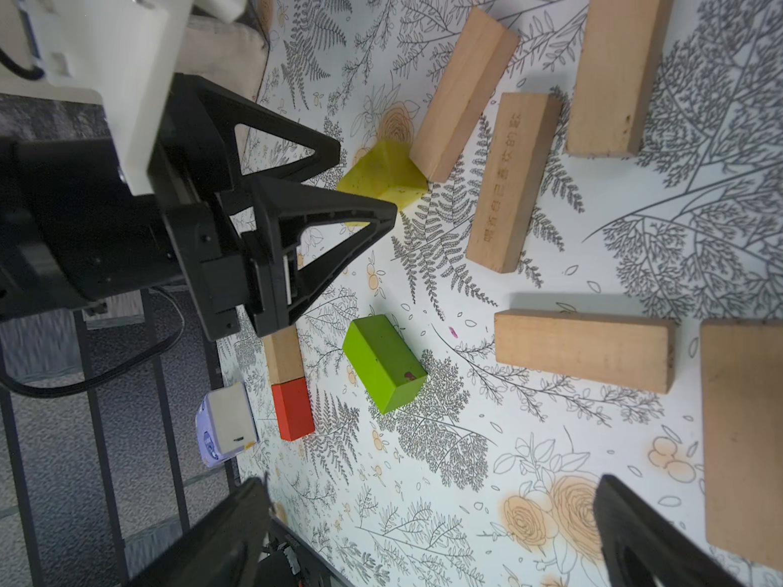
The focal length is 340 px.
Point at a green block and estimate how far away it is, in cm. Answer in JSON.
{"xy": [386, 366], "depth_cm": 23.0}
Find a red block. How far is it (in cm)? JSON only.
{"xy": [293, 405], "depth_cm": 37.5}
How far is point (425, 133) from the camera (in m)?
0.196
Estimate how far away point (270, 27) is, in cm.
34.6
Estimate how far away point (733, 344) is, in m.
0.110
